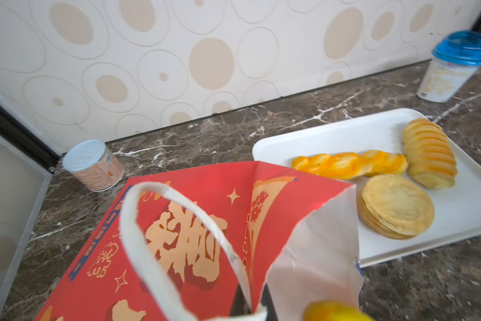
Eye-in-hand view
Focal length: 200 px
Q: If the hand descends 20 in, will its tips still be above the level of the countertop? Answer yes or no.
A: no
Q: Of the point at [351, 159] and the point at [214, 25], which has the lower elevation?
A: the point at [351, 159]
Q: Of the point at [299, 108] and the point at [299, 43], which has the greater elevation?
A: the point at [299, 43]
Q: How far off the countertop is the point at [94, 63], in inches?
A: 5.7 in
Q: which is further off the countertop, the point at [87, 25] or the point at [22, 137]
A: the point at [87, 25]
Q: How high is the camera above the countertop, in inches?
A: 12.3 in
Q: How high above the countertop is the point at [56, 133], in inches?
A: 1.3 in
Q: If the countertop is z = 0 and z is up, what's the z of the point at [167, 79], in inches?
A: 3.4 in
